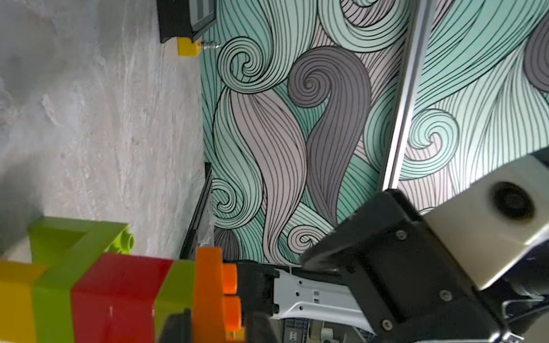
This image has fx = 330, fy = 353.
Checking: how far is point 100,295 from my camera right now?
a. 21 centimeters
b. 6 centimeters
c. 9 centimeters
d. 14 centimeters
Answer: d.
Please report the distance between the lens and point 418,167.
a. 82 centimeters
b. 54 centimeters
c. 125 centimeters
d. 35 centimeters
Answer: a.
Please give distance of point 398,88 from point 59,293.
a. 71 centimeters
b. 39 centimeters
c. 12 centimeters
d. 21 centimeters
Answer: a.
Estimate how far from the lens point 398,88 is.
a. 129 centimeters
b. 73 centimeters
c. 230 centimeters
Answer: b.
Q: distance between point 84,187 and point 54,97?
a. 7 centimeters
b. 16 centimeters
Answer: a.
